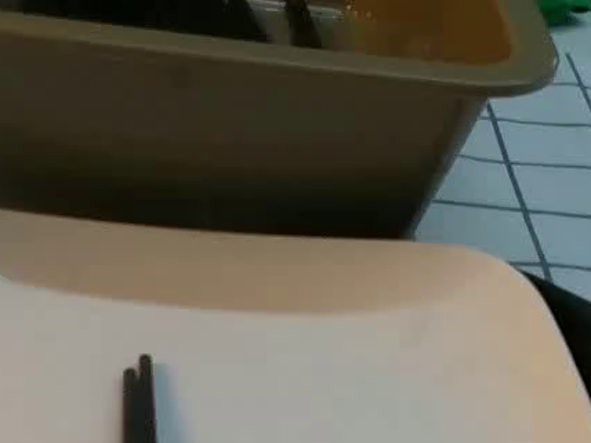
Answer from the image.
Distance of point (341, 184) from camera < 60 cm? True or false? True.
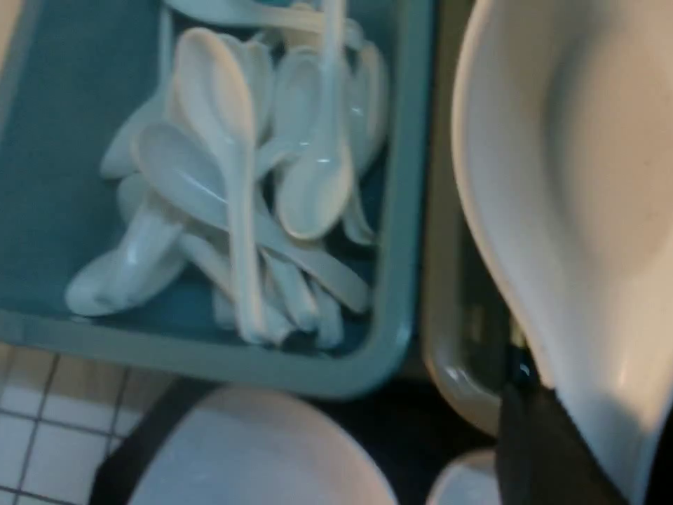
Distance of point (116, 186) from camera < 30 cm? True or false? False.
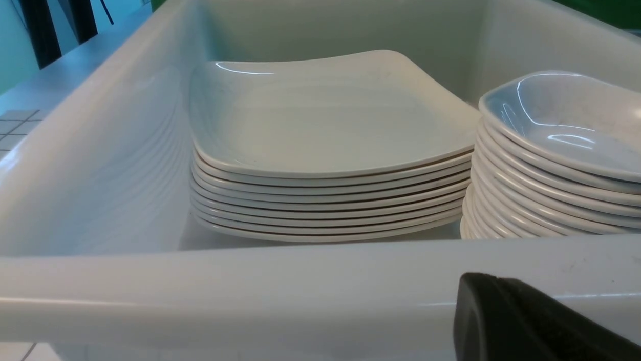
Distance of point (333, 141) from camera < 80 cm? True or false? True.
